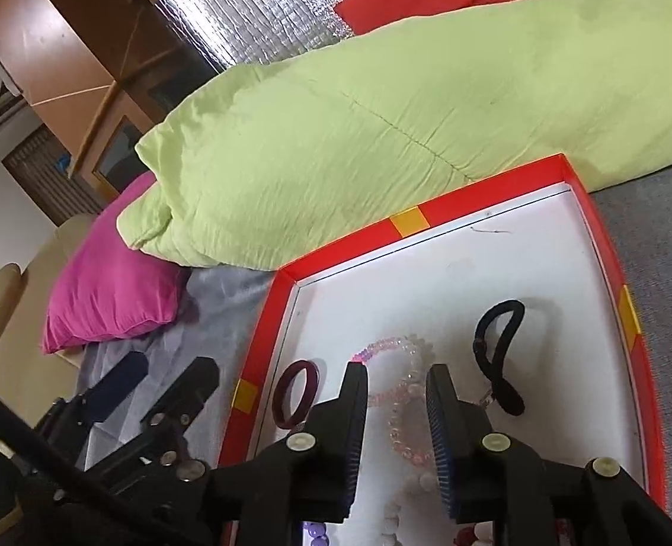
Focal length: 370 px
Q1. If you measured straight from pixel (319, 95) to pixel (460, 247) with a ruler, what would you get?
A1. around 162 millimetres

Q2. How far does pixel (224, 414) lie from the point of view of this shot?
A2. around 317 millimetres

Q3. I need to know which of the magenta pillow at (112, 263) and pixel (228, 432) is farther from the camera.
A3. the magenta pillow at (112, 263)

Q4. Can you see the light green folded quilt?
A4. yes

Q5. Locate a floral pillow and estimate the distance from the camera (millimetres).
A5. can't see any floral pillow

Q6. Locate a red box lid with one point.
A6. (409, 223)

